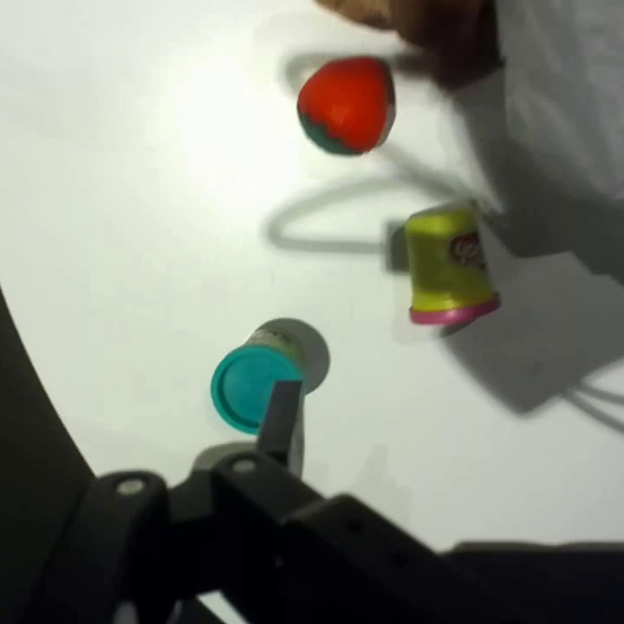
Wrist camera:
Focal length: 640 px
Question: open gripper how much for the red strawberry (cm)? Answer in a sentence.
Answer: The real-world width of the red strawberry is close to 5.1 cm.

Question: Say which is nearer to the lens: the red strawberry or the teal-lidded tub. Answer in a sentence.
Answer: Comparing how far the red strawberry and the teal-lidded tub are from the camera, the nearer is the red strawberry.

